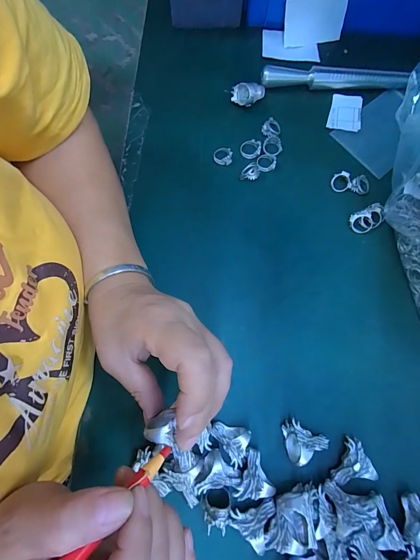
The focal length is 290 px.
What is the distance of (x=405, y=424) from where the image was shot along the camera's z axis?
27.7cm

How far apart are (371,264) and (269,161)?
0.16 m

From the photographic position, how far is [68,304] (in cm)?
19.9

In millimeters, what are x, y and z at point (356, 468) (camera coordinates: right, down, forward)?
(124, 160, 248)

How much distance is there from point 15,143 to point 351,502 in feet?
1.19

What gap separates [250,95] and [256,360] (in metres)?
0.30

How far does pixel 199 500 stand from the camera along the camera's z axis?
0.25 m

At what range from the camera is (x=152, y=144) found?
0.35 metres

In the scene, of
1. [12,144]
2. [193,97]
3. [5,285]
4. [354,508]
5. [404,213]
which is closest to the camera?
[5,285]

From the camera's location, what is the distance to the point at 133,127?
1.144 ft

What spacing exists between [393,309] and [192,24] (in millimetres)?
436

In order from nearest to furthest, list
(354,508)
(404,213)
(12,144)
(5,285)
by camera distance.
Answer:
(5,285)
(12,144)
(354,508)
(404,213)

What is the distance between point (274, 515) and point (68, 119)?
1.158 ft

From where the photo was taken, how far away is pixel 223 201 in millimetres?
328

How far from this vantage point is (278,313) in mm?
297

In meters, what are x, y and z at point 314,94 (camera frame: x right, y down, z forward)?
(0.129, -0.230, 0.362)

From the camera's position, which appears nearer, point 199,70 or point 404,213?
point 404,213

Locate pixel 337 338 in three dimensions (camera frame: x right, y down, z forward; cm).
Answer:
(12.6, 5.8, 28.8)

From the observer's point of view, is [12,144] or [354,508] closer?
[12,144]

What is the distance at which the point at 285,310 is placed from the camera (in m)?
0.30

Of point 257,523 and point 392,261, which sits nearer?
point 257,523

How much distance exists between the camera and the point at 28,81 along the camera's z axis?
16.4 cm

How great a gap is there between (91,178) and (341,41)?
37.8 cm
